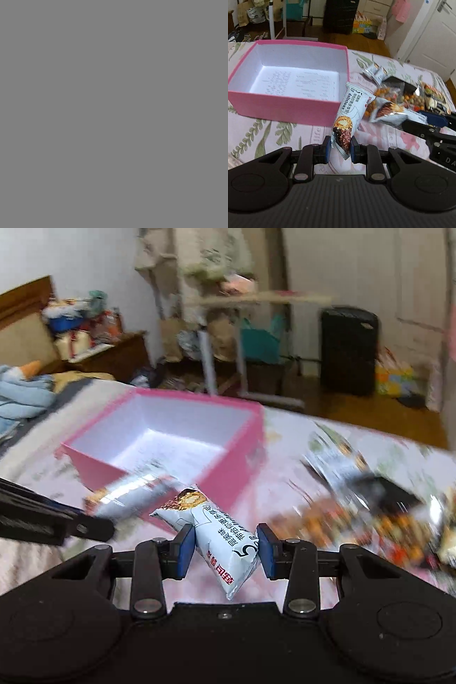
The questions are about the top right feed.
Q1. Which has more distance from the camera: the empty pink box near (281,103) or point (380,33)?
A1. Point (380,33)

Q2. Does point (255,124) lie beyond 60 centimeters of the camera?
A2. No

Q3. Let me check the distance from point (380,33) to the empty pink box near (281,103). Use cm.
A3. 177.4 centimeters

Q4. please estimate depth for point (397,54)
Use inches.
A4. 49.9 inches

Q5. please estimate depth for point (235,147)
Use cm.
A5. 23.9 centimeters

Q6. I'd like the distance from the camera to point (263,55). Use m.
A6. 0.341 meters

